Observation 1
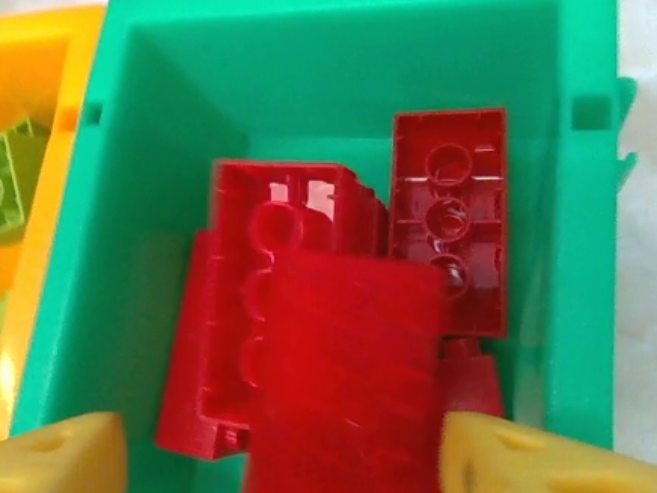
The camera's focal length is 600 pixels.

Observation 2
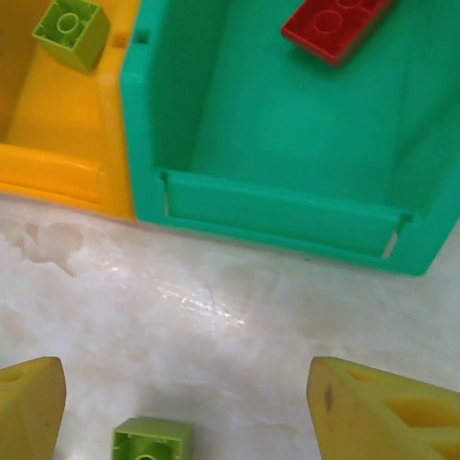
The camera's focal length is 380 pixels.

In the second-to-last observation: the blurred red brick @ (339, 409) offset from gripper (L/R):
Right 0.01 m
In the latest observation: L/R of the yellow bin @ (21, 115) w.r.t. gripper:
Left
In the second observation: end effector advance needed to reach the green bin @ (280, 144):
0.12 m
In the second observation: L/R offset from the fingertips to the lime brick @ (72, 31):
Left 0.06 m
